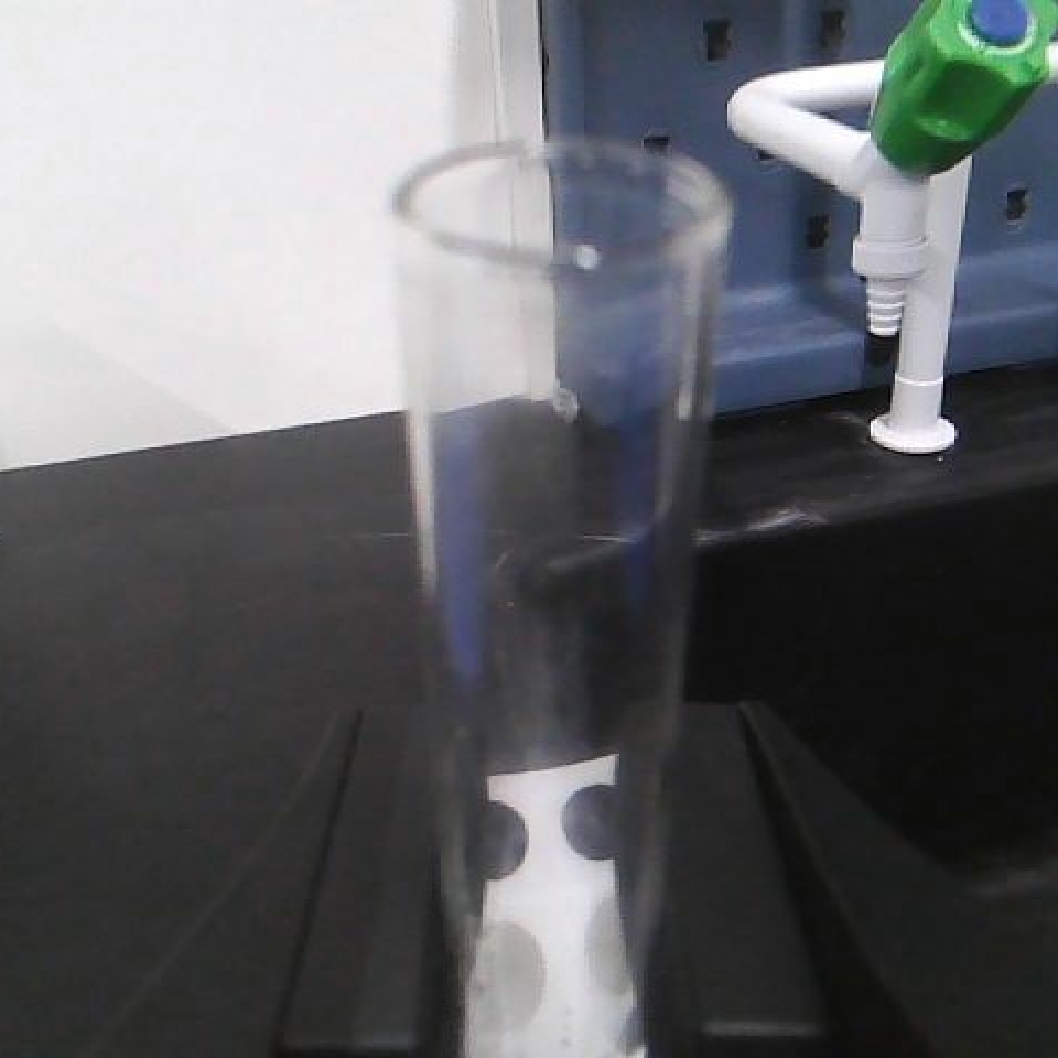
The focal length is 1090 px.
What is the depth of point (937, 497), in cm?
53.4
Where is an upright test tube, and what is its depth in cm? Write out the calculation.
Pixel: (552, 441)
Edge pixels: (422, 596), (688, 596)
Size in the image = 688 − 422 = 266 px
True size ≈ 2.1 cm
Depth = focal length × true size / size in the image = 1090 × 2.1 / 266 = 8.6 cm
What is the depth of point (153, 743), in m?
0.402
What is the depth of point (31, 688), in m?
0.435
